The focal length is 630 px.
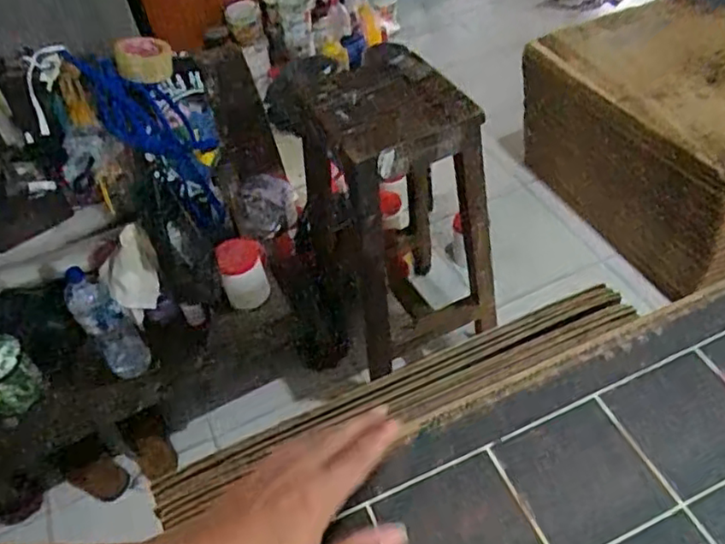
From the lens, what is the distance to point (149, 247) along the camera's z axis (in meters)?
1.424

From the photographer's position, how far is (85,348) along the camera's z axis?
145.4 centimetres

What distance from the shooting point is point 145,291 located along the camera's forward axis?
4.877 feet

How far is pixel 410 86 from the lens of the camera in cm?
123.3

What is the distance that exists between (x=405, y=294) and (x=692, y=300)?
3.815 ft

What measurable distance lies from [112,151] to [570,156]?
1306 millimetres

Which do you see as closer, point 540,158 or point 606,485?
point 606,485

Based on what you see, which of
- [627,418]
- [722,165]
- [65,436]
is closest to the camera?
[627,418]

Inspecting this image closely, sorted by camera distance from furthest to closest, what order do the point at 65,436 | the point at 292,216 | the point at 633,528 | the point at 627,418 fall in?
the point at 292,216 > the point at 65,436 > the point at 627,418 > the point at 633,528

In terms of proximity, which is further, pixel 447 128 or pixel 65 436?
pixel 65 436

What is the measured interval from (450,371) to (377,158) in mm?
523

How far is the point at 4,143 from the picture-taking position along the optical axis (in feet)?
3.800

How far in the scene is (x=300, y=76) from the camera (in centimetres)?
252.1

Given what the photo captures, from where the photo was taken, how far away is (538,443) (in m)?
0.475

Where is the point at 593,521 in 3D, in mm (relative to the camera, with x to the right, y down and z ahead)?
(160, 172, 430)

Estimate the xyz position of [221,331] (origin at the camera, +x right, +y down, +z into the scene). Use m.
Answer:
(-0.342, 0.145, 1.570)

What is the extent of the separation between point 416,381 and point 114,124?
2.694 feet

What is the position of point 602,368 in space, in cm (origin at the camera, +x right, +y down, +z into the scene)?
(19.9, 8.0, 51.7)

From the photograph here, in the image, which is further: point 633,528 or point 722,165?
point 722,165

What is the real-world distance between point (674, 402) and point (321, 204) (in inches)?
57.31

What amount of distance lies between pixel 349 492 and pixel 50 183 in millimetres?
914

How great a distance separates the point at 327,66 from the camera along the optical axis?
8.626 feet

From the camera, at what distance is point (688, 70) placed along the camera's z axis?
5.522ft
